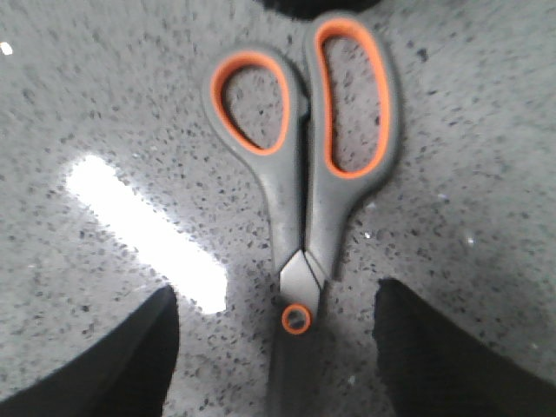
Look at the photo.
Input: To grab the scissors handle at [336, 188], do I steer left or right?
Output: Right
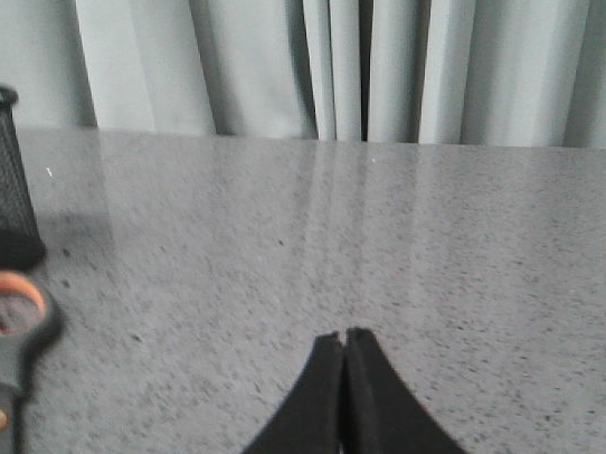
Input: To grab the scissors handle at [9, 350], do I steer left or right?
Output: Left
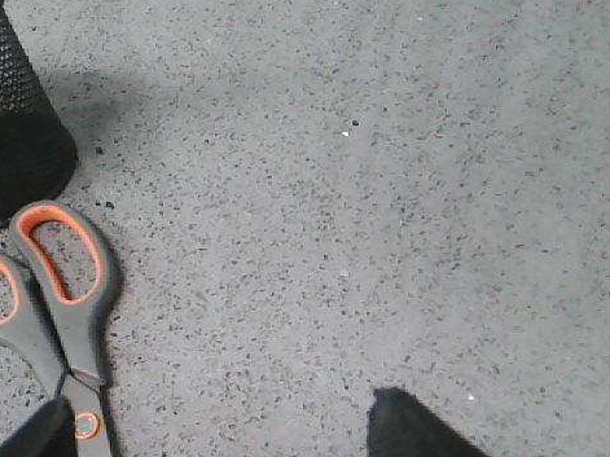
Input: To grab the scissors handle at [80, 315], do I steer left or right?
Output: Left
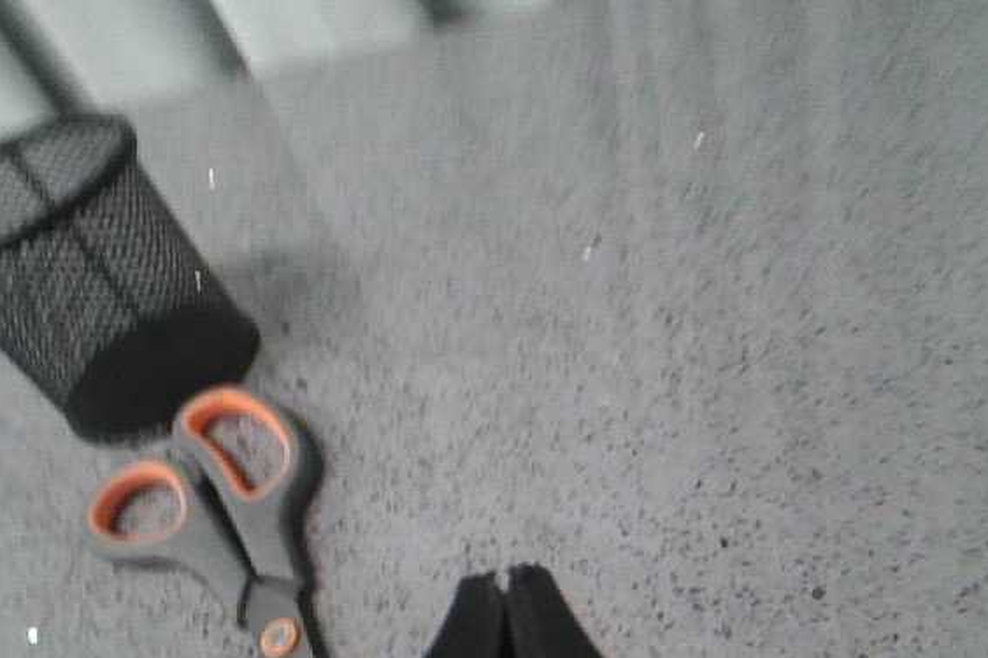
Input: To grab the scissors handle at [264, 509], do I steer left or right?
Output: Left
